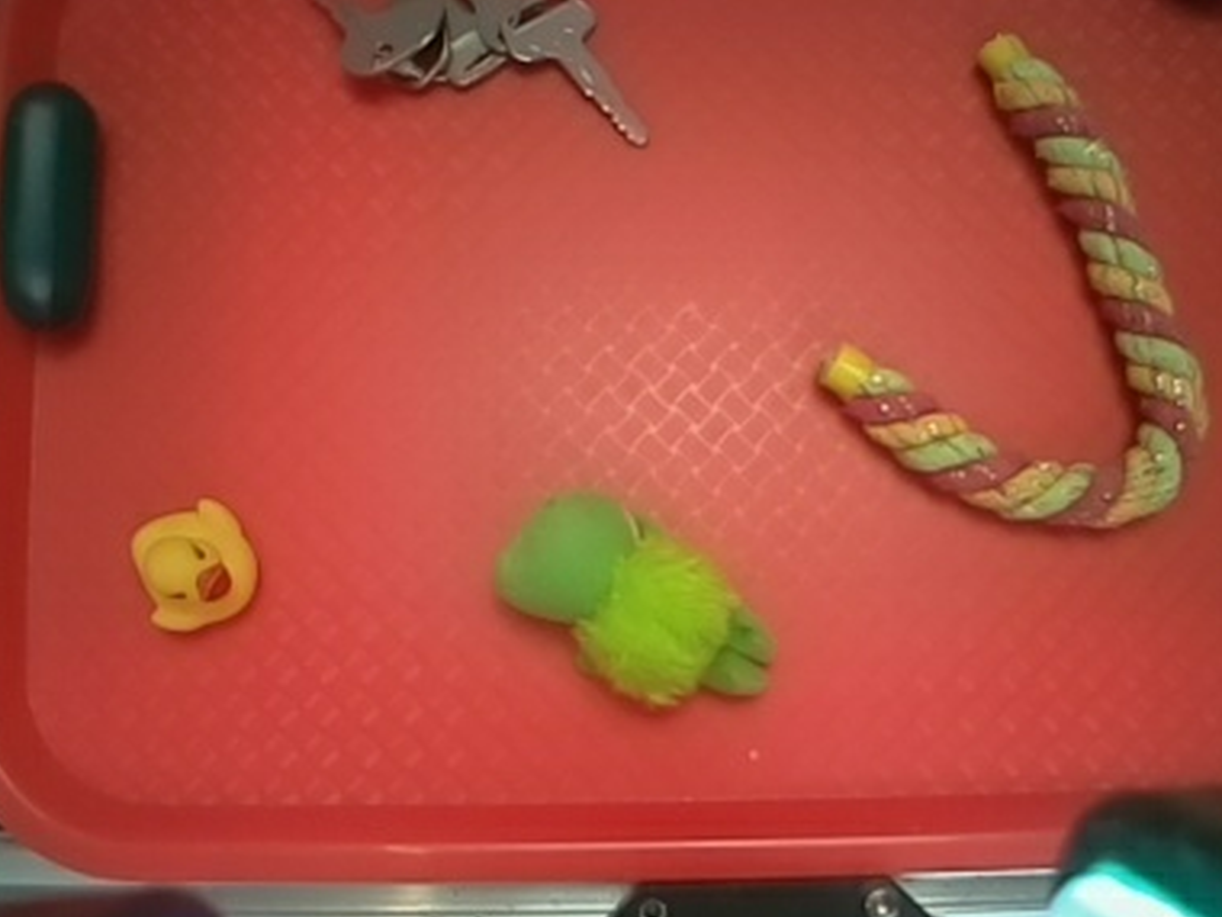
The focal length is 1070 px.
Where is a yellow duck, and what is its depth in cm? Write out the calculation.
Pixel: (204, 571)
Opposite edges: (175, 513), (216, 621)
Size in pixels = √((216 − 175)² + (621 − 513)²) = 116 px
Physical size ≈ 3.1 cm
Depth = focal length × physical size ÷ size in pixels = 1070 × 3.1 ÷ 116 = 28.6 cm
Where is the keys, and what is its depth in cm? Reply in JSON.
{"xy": [461, 20], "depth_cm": 29.2}
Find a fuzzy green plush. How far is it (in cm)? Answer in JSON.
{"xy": [628, 596], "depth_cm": 26.5}
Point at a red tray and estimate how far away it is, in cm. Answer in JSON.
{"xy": [660, 757], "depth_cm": 28.2}
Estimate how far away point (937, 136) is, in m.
0.300
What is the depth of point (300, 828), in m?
0.273
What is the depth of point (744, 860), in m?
0.270
